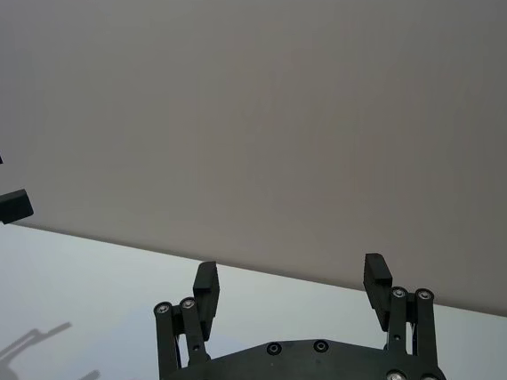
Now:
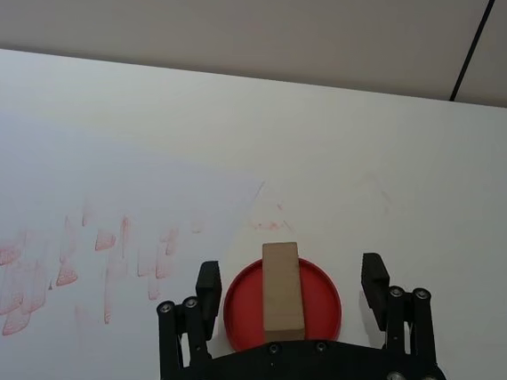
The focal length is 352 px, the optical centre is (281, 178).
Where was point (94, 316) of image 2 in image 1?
out of view
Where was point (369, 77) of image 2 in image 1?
[444, 295]
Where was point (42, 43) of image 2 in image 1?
[177, 248]
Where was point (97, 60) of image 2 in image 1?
[219, 265]
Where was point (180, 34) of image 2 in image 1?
[291, 252]
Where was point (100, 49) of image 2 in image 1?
[223, 256]
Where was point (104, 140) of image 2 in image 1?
[239, 346]
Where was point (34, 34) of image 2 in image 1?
[174, 242]
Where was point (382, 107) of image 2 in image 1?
[459, 323]
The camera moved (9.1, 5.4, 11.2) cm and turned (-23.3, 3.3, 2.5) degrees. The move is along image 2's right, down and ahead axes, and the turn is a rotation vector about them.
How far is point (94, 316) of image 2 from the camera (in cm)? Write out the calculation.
Match in image 1: out of view, so can't triangulate
Estimated depth ≈ 20.0 cm
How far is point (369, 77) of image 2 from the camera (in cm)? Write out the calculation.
Match in image 1: (444, 295)
Lens distortion: small
Without the rotation = (444, 295) rotated by (23.3, -3.3, -2.5) degrees = (415, 141)
Disparity in y = 141 − 77 = 64 px
Pixels from centre = 141 − 178 = -37 px
Depth = (focal length × move down − pixels from centre × move ahead) ÷ disparity = (352 × 5.4 − (-37) × 11.2) ÷ 64 = (1900.8 − (-414.4)) ÷ 64 = 2315.2 ÷ 64 = 36.2 cm
